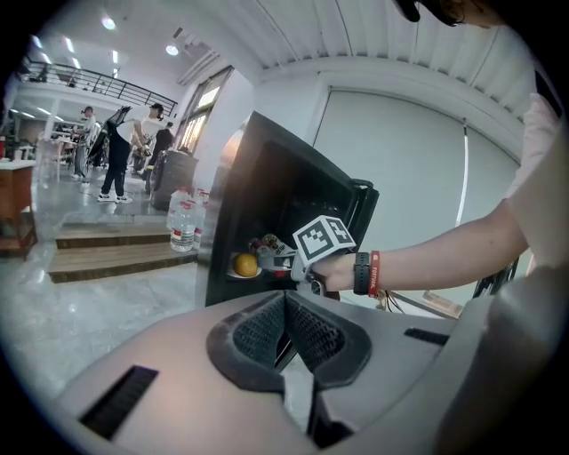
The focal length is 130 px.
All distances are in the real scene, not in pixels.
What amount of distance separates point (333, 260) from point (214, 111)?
3604 mm

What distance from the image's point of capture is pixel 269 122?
0.20 metres

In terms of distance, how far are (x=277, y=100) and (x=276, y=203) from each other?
1.90 metres

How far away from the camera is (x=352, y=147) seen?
1350 mm

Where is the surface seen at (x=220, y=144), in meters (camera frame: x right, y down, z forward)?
(-1.122, -1.429, 2.021)

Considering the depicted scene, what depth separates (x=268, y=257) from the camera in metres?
0.28

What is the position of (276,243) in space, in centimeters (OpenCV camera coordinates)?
(-3.5, 7.9, 57.3)

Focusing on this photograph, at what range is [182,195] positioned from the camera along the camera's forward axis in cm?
136.9

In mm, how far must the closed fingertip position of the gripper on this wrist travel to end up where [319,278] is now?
135

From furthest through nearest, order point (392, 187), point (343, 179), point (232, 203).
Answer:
1. point (392, 187)
2. point (343, 179)
3. point (232, 203)

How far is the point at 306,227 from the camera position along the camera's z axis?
0.23 meters

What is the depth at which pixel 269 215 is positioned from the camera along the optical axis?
629 millimetres

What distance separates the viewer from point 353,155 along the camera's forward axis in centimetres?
135.3

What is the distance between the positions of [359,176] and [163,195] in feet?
8.57

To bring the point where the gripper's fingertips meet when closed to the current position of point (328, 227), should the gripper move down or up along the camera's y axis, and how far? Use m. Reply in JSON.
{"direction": "up", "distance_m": 0.051}

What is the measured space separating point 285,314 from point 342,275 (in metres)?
0.14

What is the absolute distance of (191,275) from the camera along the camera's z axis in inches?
44.45

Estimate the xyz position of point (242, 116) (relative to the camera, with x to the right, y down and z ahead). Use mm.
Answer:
(-704, -1798, 1807)

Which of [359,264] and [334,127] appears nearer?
[359,264]

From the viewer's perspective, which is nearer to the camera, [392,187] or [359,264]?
[359,264]

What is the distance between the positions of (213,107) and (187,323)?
380.6 centimetres

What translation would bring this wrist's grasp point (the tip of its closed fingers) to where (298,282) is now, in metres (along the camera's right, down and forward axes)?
(0.018, 0.056, 0.139)

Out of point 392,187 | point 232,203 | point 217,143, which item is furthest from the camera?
point 217,143

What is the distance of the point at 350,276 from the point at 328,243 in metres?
0.07

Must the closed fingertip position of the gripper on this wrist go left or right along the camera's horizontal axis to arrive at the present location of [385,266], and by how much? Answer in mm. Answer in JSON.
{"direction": "right", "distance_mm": 140}

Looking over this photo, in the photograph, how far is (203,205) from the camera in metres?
1.46
